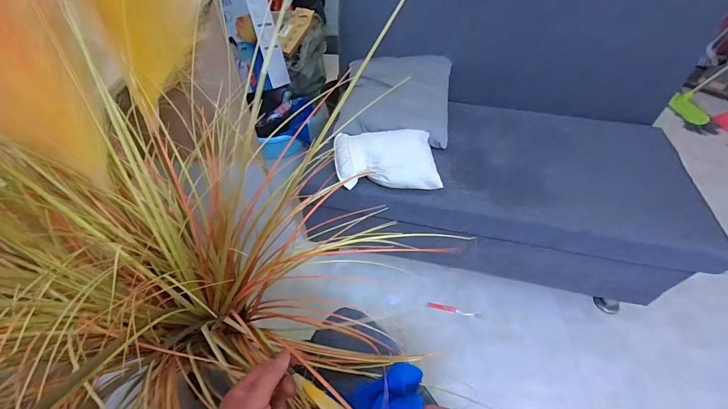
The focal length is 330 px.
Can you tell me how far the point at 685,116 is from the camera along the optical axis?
71.52 inches

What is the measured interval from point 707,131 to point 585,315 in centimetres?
145.4

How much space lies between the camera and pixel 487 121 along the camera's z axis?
111.5cm

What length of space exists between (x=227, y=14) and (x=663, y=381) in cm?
191.1

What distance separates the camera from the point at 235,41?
134.0 centimetres

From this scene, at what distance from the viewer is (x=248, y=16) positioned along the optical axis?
1.287m

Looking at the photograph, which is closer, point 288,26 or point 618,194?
point 618,194

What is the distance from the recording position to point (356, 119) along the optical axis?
1.003 meters

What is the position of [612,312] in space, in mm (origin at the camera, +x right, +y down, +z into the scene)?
(830, 359, 1114)

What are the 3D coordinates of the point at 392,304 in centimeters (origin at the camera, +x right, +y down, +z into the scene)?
(9.4, 33.4, 111.0)

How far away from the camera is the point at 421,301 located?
1136 millimetres

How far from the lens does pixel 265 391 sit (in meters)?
0.332

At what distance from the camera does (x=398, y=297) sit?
43.98 inches

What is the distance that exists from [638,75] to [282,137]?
133.0cm

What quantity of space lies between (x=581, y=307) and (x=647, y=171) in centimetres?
47.4

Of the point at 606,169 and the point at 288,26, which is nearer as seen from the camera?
the point at 606,169

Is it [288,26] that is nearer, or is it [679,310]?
[679,310]

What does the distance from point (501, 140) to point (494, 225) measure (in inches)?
11.29

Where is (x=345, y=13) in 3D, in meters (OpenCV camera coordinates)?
(-0.064, -0.658, 1.152)

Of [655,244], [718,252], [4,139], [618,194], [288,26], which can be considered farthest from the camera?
[288,26]

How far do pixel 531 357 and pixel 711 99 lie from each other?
1997 mm

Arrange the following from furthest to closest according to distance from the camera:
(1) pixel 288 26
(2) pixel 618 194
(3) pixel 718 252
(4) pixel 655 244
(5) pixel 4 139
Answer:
(1) pixel 288 26 > (2) pixel 618 194 > (4) pixel 655 244 > (3) pixel 718 252 > (5) pixel 4 139

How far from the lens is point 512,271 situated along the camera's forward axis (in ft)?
3.587
